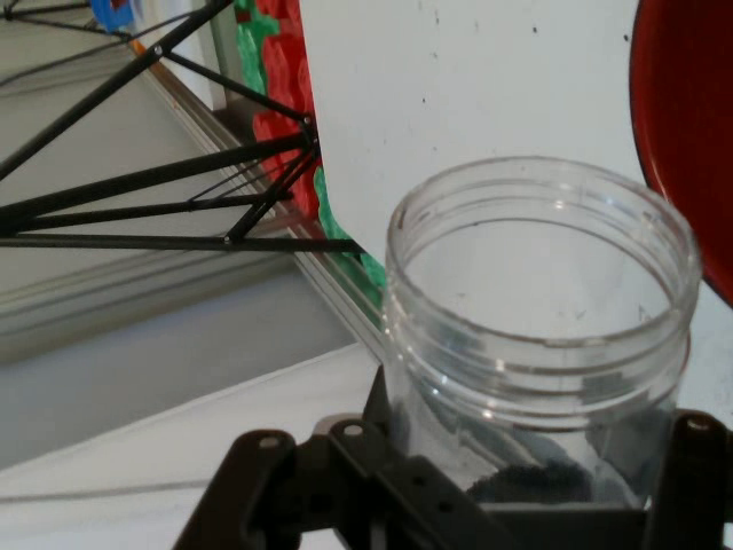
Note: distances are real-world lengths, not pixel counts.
The straight-line distance between the point at (72, 484) and the point at (369, 169) is 47.5 centimeters.
The distance from the camera to the point at (72, 484) exceeds that to the point at (369, 169) by 11.0 centimeters.
The point at (299, 347) lies at roughly 94.0 centimeters from the camera.
Relative to the camera, the point at (87, 62) sits at a depth of 258.9 centimeters.
Along the camera's viewing axis, the point at (250, 330) is 99.3 centimeters out.
Depth comparison of the point at (731, 347) and the point at (215, 246): the farther is the point at (215, 246).
The distance separating the point at (250, 330) and the point at (215, 246) is roughly 23.4 centimeters.
